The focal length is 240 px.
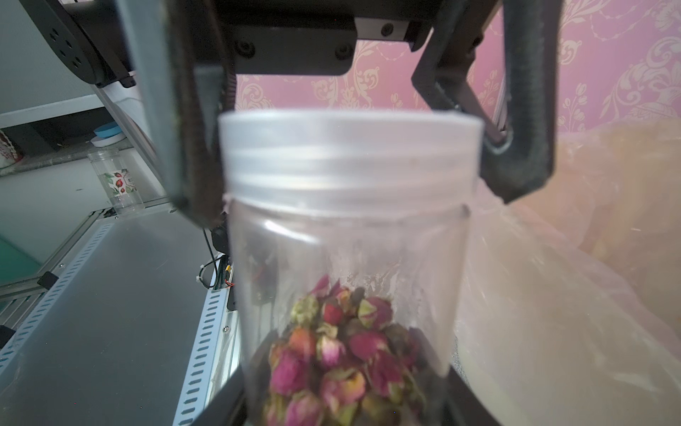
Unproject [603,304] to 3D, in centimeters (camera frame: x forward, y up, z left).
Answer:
(10.2, -3.8, -11.3)

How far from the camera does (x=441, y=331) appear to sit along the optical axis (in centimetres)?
7.8

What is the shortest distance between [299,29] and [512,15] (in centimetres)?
7.0

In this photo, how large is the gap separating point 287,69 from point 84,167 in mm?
959

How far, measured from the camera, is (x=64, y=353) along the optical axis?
0.417 m

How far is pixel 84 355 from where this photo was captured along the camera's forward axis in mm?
409

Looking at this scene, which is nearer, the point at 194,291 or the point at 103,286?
the point at 194,291

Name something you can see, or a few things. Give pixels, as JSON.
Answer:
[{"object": "clear jar", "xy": [346, 239]}, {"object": "translucent lid", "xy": [349, 154]}]

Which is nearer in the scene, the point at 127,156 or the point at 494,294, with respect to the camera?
the point at 494,294

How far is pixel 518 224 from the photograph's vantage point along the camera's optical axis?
0.142 m

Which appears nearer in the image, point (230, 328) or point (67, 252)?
point (230, 328)

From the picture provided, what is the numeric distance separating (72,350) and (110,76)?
458 millimetres

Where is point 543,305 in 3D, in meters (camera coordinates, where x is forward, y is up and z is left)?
(0.125, -0.047, -0.106)

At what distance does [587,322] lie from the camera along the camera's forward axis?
0.107 m

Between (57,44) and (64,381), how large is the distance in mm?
465

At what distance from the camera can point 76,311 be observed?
47.9 centimetres

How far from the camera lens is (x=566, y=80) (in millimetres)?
565

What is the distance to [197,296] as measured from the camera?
46.2 centimetres
